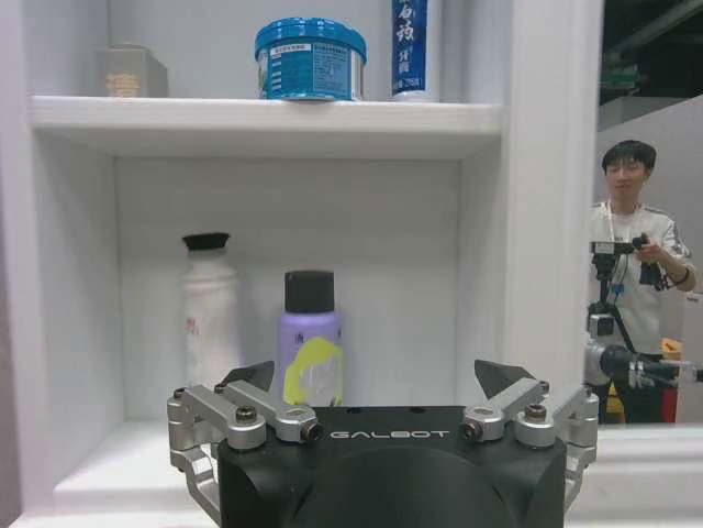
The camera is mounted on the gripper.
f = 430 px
Prompt: For the log: distance between the surface at x=131, y=81 and the surface at x=568, y=187? In meters, please. Just the number.
Response: 0.261

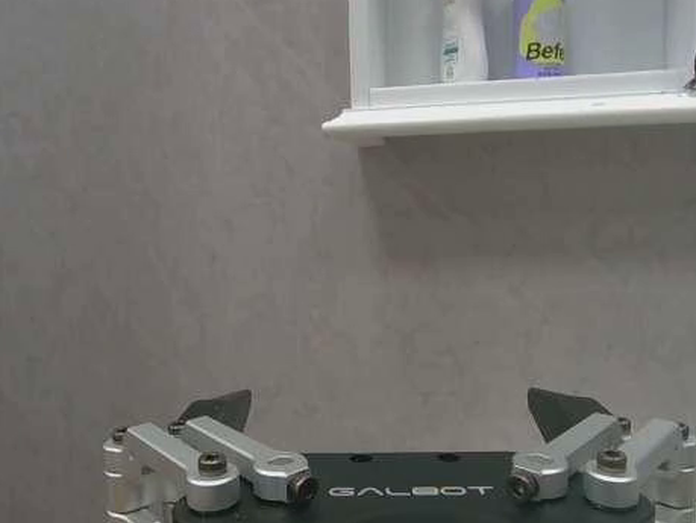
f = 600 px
Prompt: For the log: distance between the surface at x=258, y=153 and the surface at x=528, y=146? In meters, please. Just the number.
Response: 0.285

